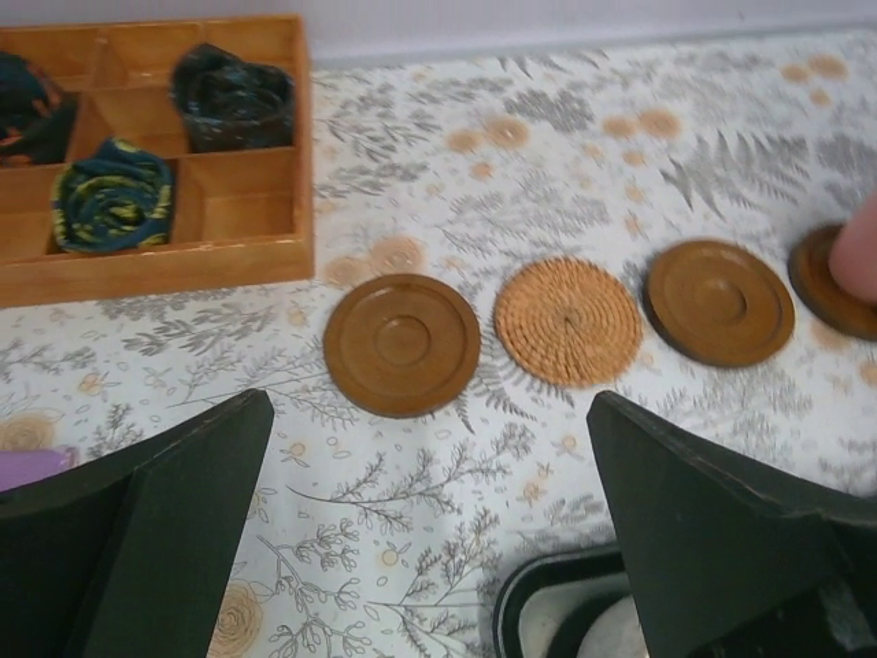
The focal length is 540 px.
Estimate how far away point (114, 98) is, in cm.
43.2
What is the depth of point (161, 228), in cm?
35.2
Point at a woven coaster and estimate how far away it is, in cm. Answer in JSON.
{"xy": [567, 321], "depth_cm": 38.8}
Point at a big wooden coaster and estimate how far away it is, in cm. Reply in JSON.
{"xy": [839, 309], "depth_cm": 39.4}
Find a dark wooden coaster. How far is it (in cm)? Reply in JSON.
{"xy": [403, 336], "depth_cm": 37.5}
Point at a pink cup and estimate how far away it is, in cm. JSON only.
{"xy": [854, 250], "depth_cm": 37.9}
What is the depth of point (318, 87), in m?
0.506
